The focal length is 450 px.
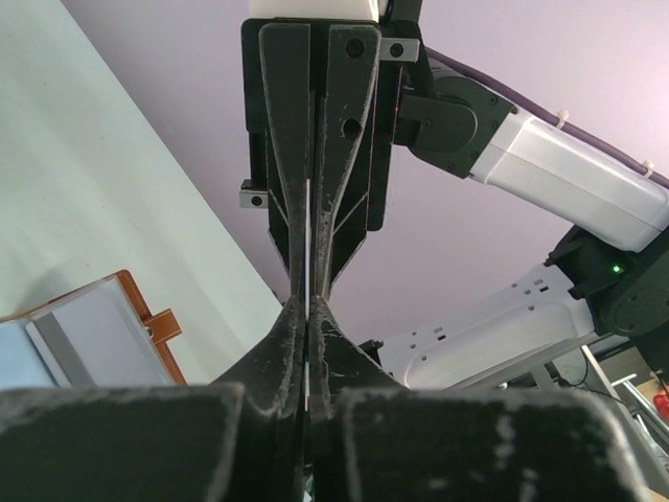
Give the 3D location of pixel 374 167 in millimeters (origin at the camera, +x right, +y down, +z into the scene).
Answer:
(20, -41, 224)

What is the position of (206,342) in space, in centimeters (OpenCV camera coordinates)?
(-13.9, 9.9, 47.7)

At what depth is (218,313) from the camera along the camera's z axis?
0.532m

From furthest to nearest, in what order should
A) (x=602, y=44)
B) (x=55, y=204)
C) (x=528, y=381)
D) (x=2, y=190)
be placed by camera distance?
(x=528, y=381) → (x=602, y=44) → (x=55, y=204) → (x=2, y=190)

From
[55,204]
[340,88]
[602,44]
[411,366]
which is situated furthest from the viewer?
[602,44]

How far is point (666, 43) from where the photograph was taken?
62.2 centimetres

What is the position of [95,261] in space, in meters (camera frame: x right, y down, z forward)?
(-0.213, 0.010, 0.388)

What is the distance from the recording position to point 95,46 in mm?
672

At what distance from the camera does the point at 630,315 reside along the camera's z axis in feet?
1.291

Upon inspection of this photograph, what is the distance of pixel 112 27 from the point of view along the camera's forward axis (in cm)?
66.4

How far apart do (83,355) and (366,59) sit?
0.262 m

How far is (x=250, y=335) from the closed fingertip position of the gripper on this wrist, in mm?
446

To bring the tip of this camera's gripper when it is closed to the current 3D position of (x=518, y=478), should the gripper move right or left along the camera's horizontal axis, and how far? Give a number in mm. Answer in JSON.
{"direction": "right", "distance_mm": 21}

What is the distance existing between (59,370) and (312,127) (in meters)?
0.239

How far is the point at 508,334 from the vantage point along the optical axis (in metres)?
0.426

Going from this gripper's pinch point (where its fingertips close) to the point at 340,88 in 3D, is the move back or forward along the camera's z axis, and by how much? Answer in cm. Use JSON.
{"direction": "forward", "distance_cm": 3.6}

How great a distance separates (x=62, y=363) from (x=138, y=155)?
13.52 inches

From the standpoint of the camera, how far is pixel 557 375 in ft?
3.096

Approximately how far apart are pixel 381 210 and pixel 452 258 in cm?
55.4

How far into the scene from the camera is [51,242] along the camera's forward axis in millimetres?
353

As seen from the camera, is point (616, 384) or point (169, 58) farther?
point (616, 384)

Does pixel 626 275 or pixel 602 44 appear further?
pixel 602 44

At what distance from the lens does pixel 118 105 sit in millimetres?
587

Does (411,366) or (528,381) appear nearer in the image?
(411,366)

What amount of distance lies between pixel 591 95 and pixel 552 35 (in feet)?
0.337

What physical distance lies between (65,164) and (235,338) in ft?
0.859

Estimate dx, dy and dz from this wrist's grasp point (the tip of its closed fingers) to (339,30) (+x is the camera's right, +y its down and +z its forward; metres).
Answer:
(0.011, -0.107, 0.031)
